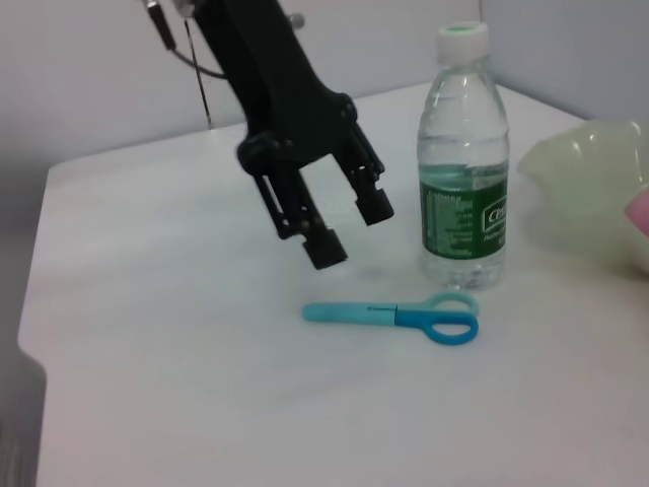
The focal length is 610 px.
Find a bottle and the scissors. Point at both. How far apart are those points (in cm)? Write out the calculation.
Bottle: at (462, 139), depth ≈ 39.2 cm
Scissors: at (422, 315), depth ≈ 41.7 cm
Difference across the image ≈ 11.7 cm
Depth difference = 41.7 − 39.2 = 2.5 cm
Straight-line distance = √(difference across the image² + depth difference²) = √(11.7² + 2.5²) = 12.0 cm
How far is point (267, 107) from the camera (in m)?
0.341
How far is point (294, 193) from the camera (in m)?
0.356
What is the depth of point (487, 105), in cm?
38.8
